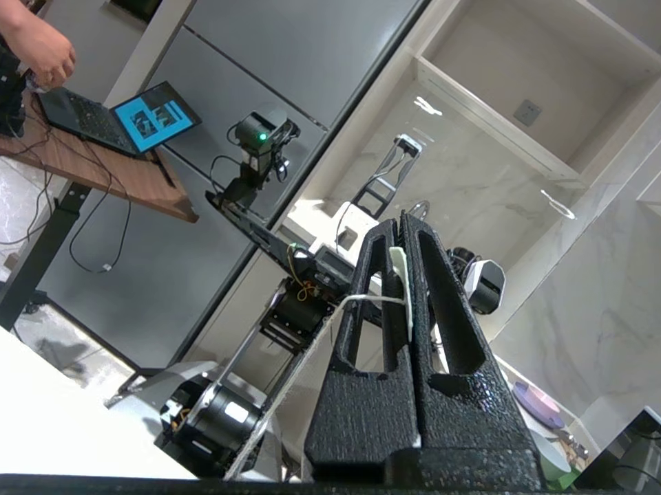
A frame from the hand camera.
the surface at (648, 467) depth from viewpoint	2.1 feet.
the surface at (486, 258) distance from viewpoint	6.2 feet.
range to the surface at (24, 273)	4.4 feet.
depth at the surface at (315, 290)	4.0 feet.
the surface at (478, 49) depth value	6.1 feet.
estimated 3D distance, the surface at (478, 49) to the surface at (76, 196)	5.3 feet.
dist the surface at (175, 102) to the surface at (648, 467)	4.8 feet.
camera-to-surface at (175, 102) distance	4.7 feet.
